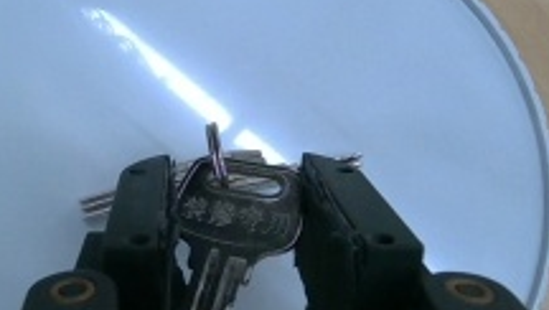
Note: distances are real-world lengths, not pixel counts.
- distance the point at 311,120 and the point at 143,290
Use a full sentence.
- The distance separating the point at 311,120 and the point at 143,290 is roughly 98 millimeters.
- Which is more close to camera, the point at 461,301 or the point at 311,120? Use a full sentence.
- Comparing how far the point at 461,301 and the point at 311,120 are from the camera, the nearer is the point at 461,301.
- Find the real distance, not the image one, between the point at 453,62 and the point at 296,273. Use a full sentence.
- Measured point to point, the point at 453,62 and the point at 296,273 are 76 millimeters apart.
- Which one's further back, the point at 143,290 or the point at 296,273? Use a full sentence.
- Comparing how far the point at 143,290 and the point at 296,273 are from the camera, the farther is the point at 296,273.
